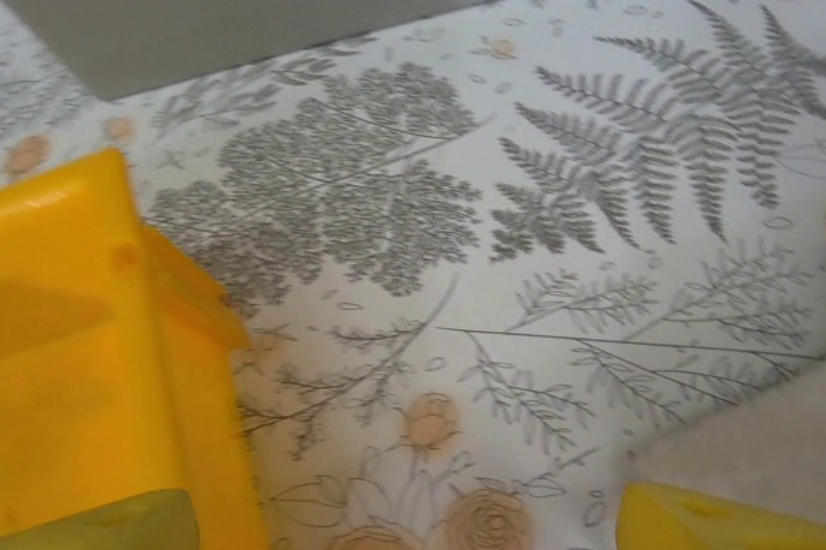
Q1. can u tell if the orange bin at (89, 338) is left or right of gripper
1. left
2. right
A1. 1. left

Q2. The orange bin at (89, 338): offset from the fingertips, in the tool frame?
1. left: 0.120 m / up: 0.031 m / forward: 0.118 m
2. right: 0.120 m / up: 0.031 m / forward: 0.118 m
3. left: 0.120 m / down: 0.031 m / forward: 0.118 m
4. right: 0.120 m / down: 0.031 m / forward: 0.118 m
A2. 3. left: 0.120 m / down: 0.031 m / forward: 0.118 m

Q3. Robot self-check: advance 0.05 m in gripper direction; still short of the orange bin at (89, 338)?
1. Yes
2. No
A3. 1. Yes

